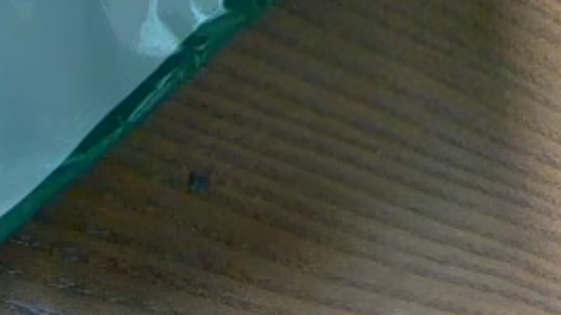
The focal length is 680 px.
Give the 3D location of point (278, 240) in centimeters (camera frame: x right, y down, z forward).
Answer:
(-0.1, 1.4, 12.2)

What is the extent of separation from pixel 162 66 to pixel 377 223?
0.06 m

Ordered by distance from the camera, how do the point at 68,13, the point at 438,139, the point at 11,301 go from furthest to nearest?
the point at 438,139 > the point at 11,301 > the point at 68,13

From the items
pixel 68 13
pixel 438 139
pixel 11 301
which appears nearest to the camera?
pixel 68 13

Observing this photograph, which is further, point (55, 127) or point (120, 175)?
point (120, 175)

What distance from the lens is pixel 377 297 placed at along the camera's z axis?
132 millimetres

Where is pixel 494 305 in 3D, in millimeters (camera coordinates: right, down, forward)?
(44, 30, 144)

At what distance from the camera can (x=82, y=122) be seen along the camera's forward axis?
3.33 inches

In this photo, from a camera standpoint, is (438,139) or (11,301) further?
(438,139)

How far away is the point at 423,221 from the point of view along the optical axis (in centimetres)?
13.4

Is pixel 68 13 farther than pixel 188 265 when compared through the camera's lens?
No

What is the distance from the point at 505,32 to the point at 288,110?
0.05 metres

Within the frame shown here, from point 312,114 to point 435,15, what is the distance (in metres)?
0.03

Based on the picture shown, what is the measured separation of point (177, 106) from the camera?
11.0 cm

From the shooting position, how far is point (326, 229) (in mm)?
126

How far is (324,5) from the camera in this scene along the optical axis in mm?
119

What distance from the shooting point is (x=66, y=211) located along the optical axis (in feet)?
0.34

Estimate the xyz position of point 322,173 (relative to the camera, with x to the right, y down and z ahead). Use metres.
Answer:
(0.007, 0.003, 0.124)

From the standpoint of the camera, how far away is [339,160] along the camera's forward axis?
12.5 cm

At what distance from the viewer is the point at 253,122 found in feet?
0.38

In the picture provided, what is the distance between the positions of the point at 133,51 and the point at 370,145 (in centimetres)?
5.6

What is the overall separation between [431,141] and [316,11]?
3.5 centimetres
